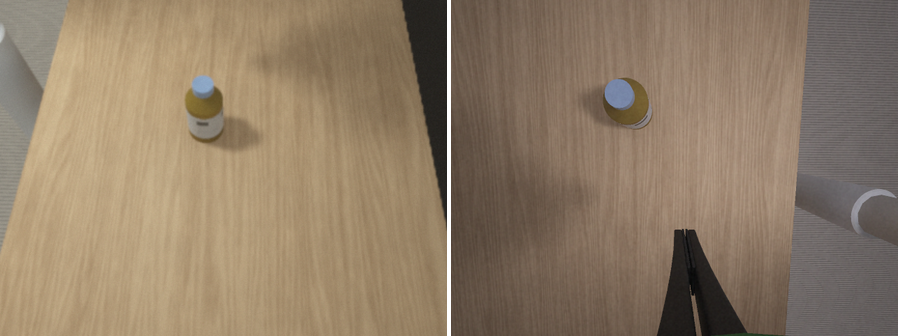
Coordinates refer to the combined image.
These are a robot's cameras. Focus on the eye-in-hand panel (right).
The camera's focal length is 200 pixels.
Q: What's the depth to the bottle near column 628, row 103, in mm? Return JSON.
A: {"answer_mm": 215}
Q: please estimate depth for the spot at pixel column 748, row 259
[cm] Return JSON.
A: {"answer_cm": 36.5}
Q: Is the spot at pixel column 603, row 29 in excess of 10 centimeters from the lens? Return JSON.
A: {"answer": true}
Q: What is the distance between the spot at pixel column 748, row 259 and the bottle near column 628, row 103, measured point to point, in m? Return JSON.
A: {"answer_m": 0.337}
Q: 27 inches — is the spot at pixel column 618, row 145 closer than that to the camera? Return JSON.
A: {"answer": true}
